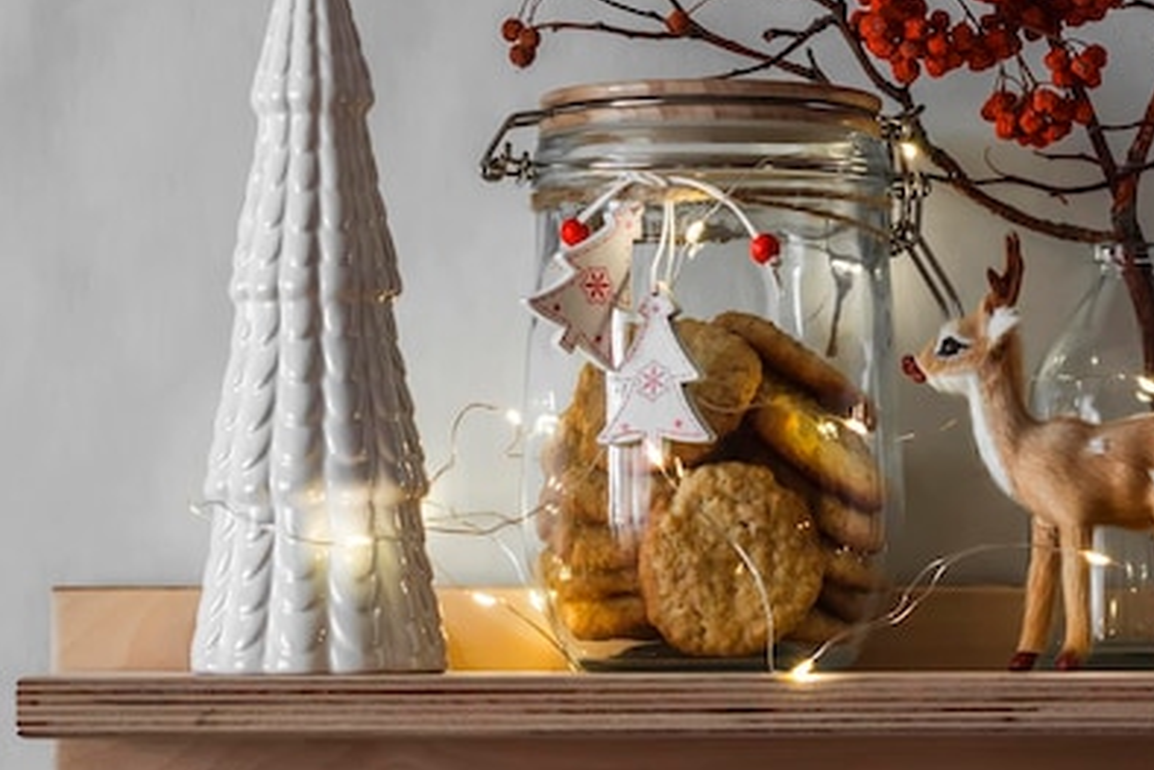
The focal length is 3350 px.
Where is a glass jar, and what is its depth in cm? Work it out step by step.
Location: (707, 373)
Endpoints: (701, 80), (713, 666)
Span in the image = sqrt((713 - 701)**2 + (666 - 80)**2) = 586 px
Physical span ~ 19.9 cm
Depth = focal length * physical span / span in the image = 3350 * 19.9 / 586 = 113.8 cm
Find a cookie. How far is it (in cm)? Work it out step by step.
Location: (730, 563)
Endpoints: (695, 654), (762, 469)
Span in the image = sqrt((762 - 695)**2 + (654 - 469)**2) = 197 px
Physical span ~ 6.5 cm
Depth = focal length * physical span / span in the image = 3350 * 6.5 / 197 = 110.5 cm
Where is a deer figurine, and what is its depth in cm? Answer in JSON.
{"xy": [1102, 484], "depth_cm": 112.1}
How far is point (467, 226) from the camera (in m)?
1.253
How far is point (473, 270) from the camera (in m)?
1.251
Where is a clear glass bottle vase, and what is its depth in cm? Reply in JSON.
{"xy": [1134, 379], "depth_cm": 118.0}
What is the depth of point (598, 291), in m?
1.130
